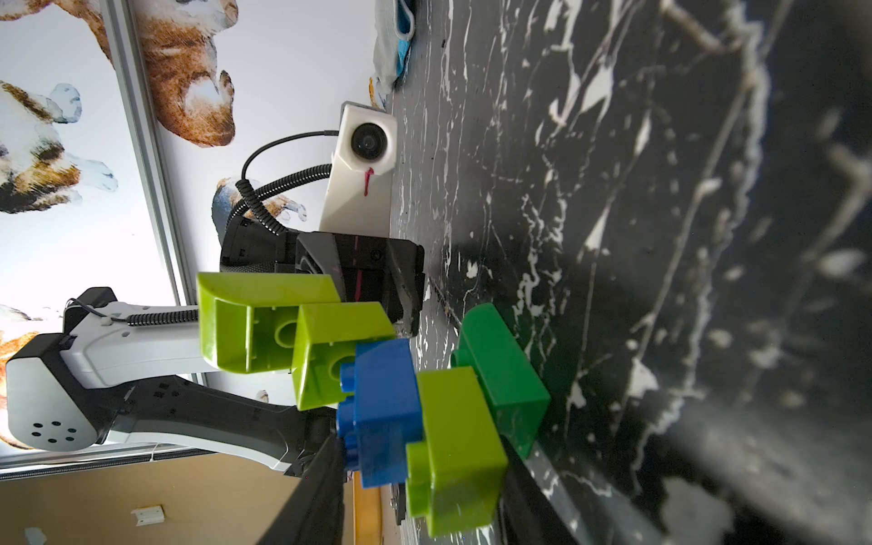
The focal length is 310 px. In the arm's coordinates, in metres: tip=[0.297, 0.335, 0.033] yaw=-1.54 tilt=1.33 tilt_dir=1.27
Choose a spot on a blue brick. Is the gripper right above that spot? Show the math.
Blue brick: at (379, 423)
Spot straight below the gripper: (513, 435)
Error right in the image ≈ 0.015 m (measured in the arm's xy plane; from this camera angle, the point appears left of the landing spot)
Error up in the image ≈ 0.021 m
Image right, in the arm's axes = (cos(yaw), sin(yaw)) = (cos(-1.54), sin(-1.54)) = (0.031, -1.000)
Image up, in the arm's axes = (-sin(yaw), cos(yaw)) = (1.000, 0.031)
Move = error right × image right + error up × image up = 0.015 × (0.031, -1.000) + 0.021 × (1.000, 0.031) = (0.021, -0.014) m
Goal = tip + move = (0.297, 0.335) + (0.021, -0.014) = (0.318, 0.321) m
Length of the move = √(0.021² + (-0.014)²) = 0.025 m
Lined up (within 0.02 m)? 0.025 ≥ 0.02, so no
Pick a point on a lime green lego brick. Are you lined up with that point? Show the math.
Lime green lego brick: at (458, 462)
Spot straight below the gripper: (513, 435)
Error right in the image ≈ 0.027 m (measured in the arm's xy plane; from this camera angle, the point appears left of the landing spot)
Error up in the image ≈ 0.016 m (measured in the arm's xy plane; from this camera angle, the point appears below the landing spot)
Image right, in the arm's axes = (cos(yaw), sin(yaw)) = (cos(-1.54), sin(-1.54)) = (0.031, -1.000)
Image up, in the arm's axes = (-sin(yaw), cos(yaw)) = (1.000, 0.031)
Move = error right × image right + error up × image up = 0.027 × (0.031, -1.000) + 0.016 × (1.000, 0.031) = (0.017, -0.027) m
Goal = tip + move = (0.297, 0.335) + (0.017, -0.027) = (0.314, 0.308) m
Length of the move = √(0.017² + (-0.027)²) = 0.032 m
Lined up (within 0.02 m)? 0.032 ≥ 0.02, so no
